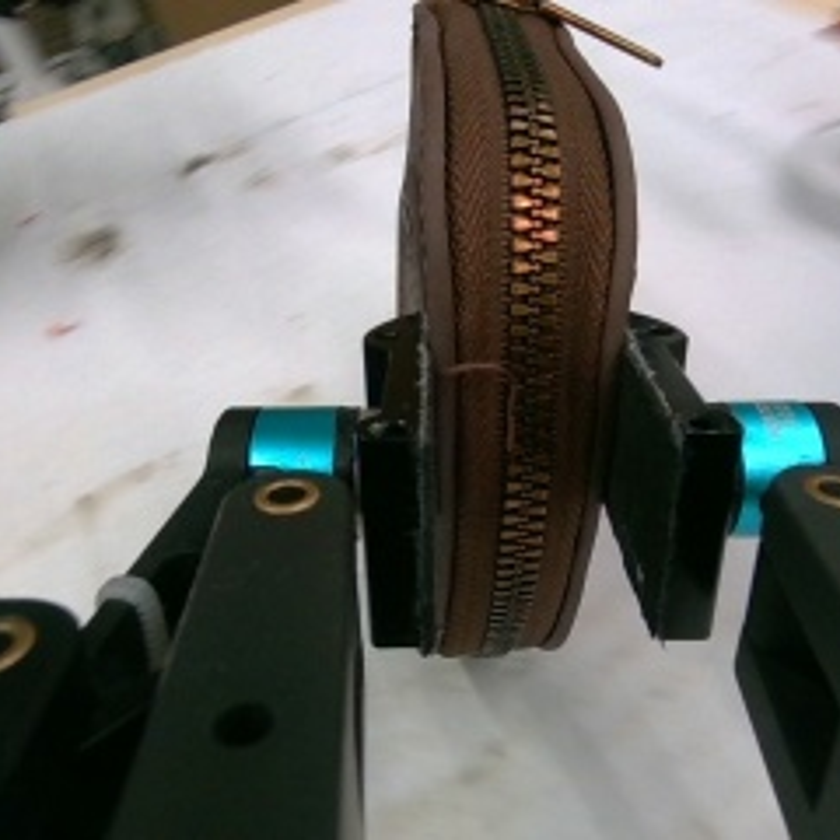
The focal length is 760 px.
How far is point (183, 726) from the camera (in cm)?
5.0
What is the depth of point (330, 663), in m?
0.055
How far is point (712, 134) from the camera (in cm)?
30.1
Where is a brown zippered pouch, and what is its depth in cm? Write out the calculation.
Location: (516, 187)
Edges: (421, 327), (624, 327)
Span in the image = 624 - 421 = 203 px
True span ≈ 2.6 cm
Distance from the camera = focal length · true span / span in the image = 760 · 2.6 / 203 = 9.7 cm
